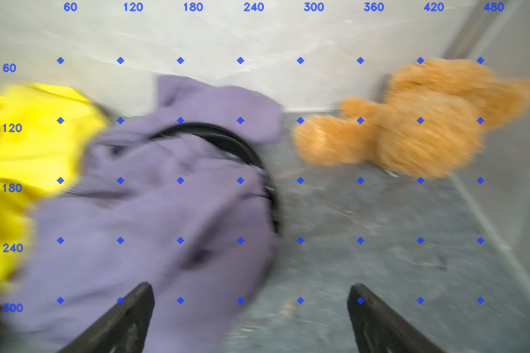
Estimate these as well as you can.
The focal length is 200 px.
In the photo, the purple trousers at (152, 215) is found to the left of the gripper.
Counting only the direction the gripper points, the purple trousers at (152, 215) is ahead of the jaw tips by 9.1 centimetres.
